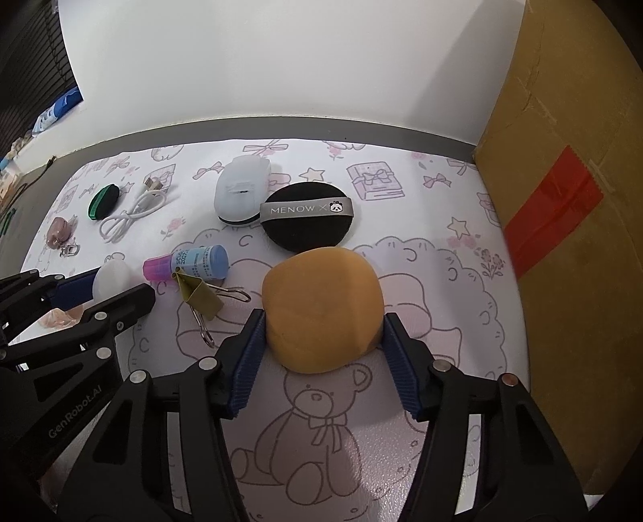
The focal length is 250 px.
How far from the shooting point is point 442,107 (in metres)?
0.199

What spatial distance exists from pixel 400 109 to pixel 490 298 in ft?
0.638

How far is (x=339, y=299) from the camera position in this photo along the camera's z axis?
111 mm

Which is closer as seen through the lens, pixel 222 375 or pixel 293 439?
pixel 222 375

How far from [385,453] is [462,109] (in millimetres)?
291

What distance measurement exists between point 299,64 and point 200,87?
4.44 inches

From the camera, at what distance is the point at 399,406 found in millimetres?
103

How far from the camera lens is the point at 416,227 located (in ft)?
0.523

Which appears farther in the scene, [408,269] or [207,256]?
[408,269]

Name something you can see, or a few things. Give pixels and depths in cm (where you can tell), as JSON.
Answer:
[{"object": "orange sponge", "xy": [324, 307], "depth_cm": 11.0}, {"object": "peach bottle", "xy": [60, 317]}, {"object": "pale blue case", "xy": [241, 191], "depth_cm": 15.9}, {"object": "black MENOW puff", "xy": [308, 221], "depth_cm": 14.4}, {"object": "cardboard box", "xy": [575, 193]}]

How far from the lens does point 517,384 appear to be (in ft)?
0.181

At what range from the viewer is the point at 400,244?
0.152m

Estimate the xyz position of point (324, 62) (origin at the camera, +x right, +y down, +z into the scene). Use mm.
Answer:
(1, -177, 179)

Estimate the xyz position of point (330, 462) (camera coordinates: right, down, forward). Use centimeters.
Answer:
(0.4, 10.1, 8.8)

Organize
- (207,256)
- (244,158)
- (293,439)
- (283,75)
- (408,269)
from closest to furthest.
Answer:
(293,439) → (207,256) → (408,269) → (244,158) → (283,75)

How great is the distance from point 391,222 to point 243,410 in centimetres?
14.4

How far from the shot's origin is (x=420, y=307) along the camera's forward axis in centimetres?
13.1

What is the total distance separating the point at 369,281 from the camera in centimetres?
11.7
